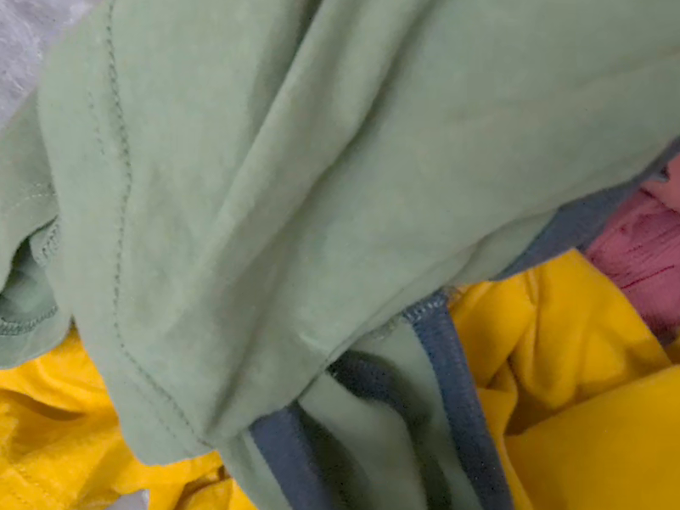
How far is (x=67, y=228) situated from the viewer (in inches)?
5.41

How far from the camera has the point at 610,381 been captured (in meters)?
0.174

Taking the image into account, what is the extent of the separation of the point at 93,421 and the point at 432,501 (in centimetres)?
13.2

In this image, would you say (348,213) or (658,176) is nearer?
(348,213)

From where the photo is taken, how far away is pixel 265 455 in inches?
5.88

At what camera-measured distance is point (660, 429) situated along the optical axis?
16.2 cm

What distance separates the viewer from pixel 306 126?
120 mm

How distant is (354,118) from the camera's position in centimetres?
12.4

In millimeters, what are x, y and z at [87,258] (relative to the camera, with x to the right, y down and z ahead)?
(-61, 1, 133)

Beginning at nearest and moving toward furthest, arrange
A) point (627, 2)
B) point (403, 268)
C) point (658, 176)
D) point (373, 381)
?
point (627, 2) < point (403, 268) < point (373, 381) < point (658, 176)

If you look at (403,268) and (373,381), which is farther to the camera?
(373,381)

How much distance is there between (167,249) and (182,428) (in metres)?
0.043

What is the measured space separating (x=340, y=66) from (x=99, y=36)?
0.178 feet

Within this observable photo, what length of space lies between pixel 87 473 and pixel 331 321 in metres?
0.114

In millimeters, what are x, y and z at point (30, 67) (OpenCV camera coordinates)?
(-188, -105, 338)

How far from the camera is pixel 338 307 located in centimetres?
14.1

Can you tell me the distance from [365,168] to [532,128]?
0.124ft

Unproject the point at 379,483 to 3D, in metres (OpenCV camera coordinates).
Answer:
(0.009, 0.055, 0.145)

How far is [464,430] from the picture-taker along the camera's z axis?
0.479 feet

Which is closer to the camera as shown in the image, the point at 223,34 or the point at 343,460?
the point at 223,34

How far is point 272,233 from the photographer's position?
0.123 m

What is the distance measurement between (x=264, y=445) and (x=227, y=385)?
0.024 metres

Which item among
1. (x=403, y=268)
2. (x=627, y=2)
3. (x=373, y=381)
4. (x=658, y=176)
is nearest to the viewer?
(x=627, y=2)
